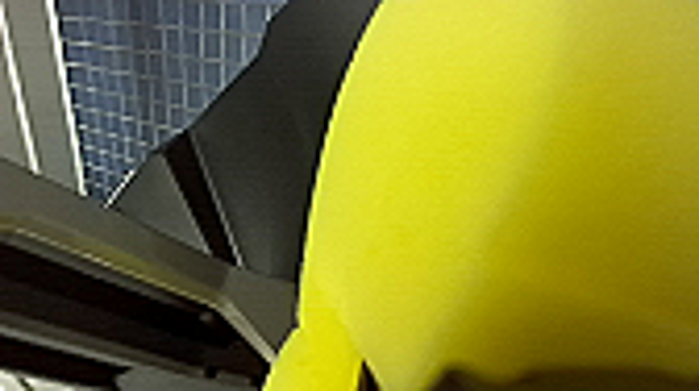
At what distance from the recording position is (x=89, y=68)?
893 mm

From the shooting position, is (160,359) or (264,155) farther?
(264,155)

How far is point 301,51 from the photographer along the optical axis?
0.320 metres

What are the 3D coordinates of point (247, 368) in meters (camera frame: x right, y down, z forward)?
(-0.062, 0.114, 0.244)

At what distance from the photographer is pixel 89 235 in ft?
0.690

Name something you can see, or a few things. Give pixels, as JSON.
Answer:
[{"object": "sponge", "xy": [522, 189]}]

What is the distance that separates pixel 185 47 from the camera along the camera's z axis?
2.417 feet

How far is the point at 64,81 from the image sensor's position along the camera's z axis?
0.938 m

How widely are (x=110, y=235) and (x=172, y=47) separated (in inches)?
26.15

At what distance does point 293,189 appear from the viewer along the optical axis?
0.384 meters

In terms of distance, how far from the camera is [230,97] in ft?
1.406

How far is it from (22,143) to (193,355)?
3.185 feet

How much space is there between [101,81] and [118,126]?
0.113 meters

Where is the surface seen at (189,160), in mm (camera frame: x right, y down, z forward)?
(-193, -50, 466)

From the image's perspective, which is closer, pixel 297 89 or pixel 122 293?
pixel 122 293

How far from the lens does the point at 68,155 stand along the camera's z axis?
986 mm

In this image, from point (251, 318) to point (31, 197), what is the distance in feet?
0.475

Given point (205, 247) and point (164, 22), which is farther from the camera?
point (164, 22)
